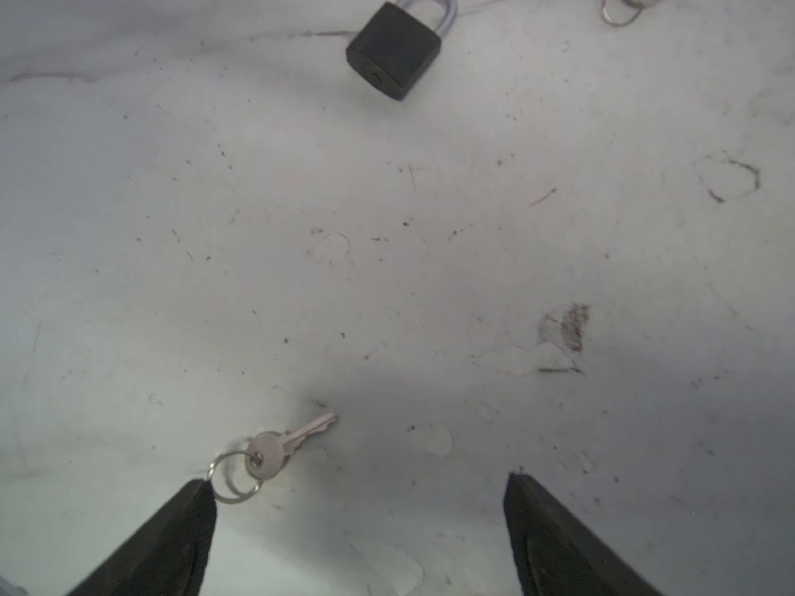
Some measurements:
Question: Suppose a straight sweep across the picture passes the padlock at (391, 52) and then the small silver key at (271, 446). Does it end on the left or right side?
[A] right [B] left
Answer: B

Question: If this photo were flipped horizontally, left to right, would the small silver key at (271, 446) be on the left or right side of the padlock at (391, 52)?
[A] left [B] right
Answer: B

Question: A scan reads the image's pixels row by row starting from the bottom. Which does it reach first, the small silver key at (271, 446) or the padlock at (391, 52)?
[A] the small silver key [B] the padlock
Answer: A

